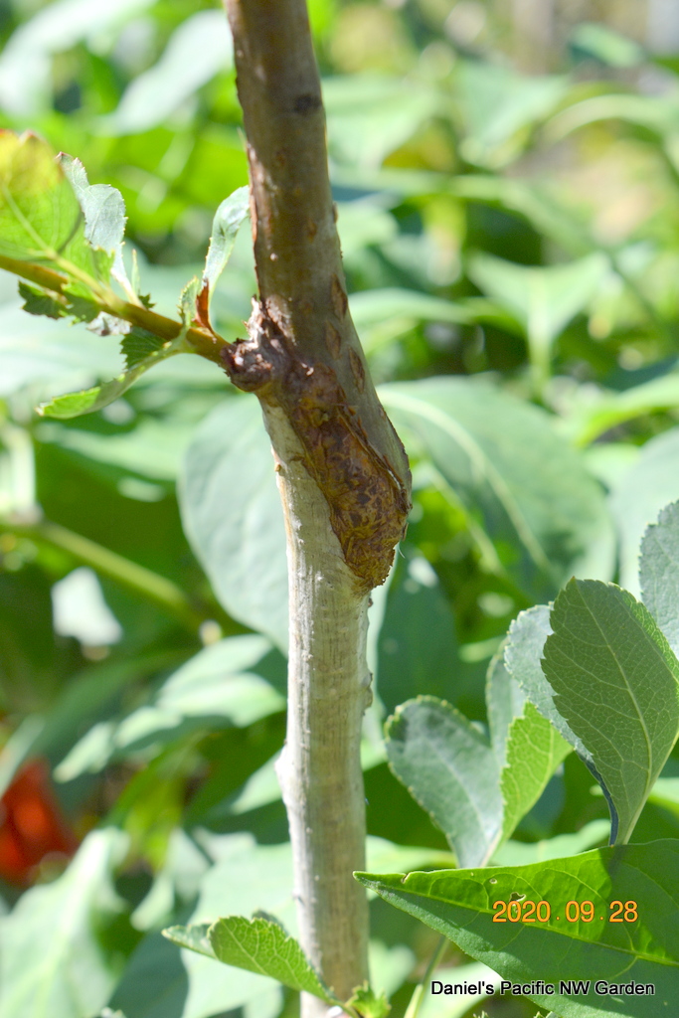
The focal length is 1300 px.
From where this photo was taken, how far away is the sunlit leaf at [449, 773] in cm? 26.6 cm.
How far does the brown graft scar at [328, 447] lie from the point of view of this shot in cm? 20.1 cm.
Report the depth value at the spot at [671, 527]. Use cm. 23.6 cm.
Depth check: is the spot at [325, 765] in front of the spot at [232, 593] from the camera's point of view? Yes.
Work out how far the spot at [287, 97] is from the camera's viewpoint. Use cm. 18.5 cm.
